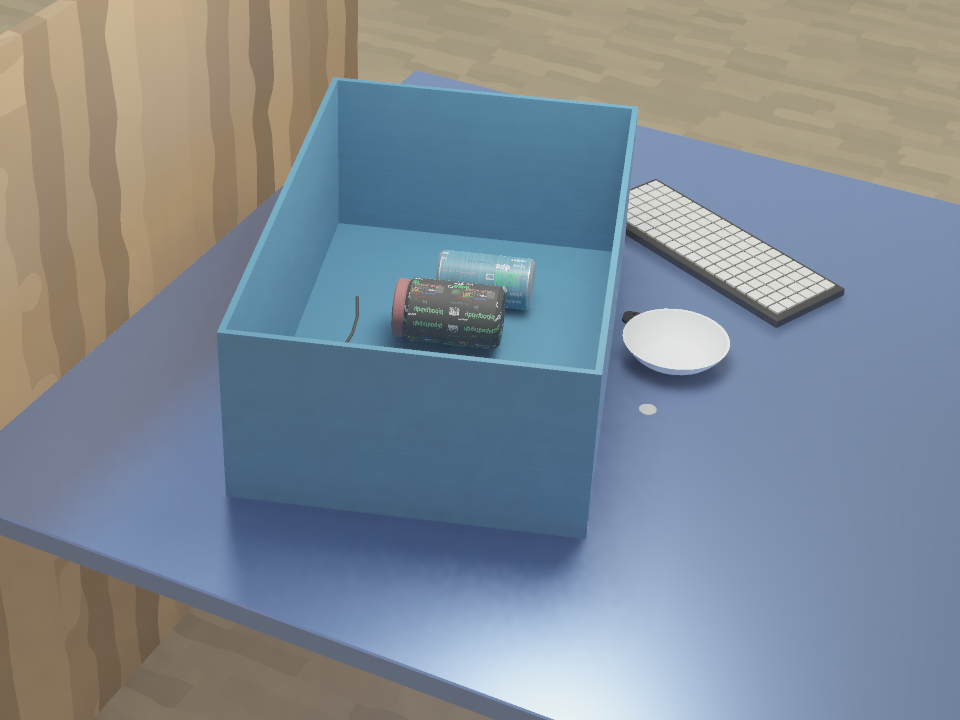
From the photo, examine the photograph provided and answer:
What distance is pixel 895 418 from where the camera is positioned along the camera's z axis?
84.02 inches

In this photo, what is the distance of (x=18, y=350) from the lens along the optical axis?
2235mm

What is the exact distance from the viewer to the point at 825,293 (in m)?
2.328

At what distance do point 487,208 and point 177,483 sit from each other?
25.29 inches

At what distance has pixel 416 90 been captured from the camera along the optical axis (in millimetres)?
2313

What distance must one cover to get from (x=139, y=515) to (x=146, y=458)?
0.099 m

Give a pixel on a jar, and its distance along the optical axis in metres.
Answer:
[448,312], 2.166 metres

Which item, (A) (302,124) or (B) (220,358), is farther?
(A) (302,124)

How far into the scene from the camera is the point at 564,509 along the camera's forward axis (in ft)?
6.276

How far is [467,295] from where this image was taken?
7.123 ft

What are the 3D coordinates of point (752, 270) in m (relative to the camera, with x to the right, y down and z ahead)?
(0.362, -0.119, 2.362)

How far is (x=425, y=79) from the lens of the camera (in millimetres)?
2820

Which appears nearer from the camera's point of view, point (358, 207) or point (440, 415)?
point (440, 415)

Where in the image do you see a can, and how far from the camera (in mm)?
[491,273], 2249 mm

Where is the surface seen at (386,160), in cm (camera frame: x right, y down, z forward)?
(-12.5, -26.7, 237.9)

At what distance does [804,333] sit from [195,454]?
793 mm

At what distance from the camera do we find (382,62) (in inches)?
179.16

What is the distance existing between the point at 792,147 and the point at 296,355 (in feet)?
8.680

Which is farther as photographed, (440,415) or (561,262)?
(561,262)
